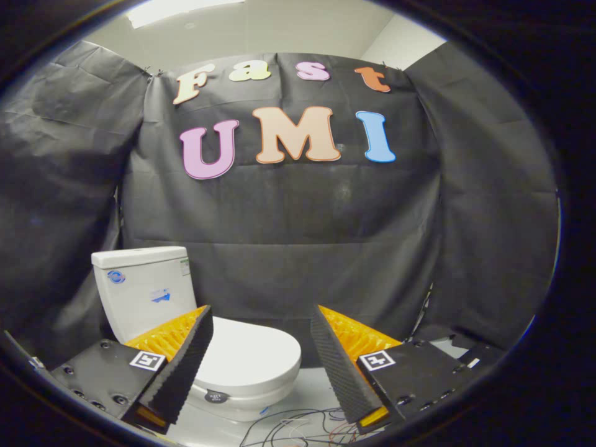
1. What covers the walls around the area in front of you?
Black fabric
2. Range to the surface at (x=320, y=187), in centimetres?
80.8cm from the camera.
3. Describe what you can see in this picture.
A white toilet with its lid closed stands beyond the two gripper fingers, with cables on the floor and colourful letters reading 'Fast UMI' on the dark backdrop.
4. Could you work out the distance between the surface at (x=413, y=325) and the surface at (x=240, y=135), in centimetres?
Best guess: 137.8cm.
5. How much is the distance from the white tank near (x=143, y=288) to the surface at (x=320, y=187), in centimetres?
Roughly 75.0cm.
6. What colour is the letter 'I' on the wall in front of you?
Light blue
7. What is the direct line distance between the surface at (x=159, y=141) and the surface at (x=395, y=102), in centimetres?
approx 125.6cm
